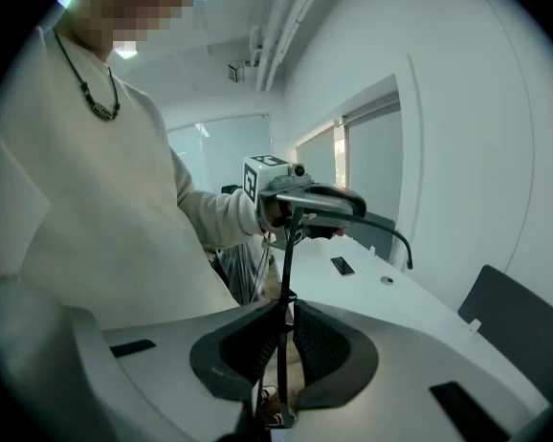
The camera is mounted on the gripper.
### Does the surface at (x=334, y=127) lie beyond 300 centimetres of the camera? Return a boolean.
false

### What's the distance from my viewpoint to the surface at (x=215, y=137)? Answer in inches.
83.3 inches

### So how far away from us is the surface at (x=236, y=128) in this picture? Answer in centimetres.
214.1 centimetres

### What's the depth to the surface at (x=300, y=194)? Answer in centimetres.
17.6 centimetres

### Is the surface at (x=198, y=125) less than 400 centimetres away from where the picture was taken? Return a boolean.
true

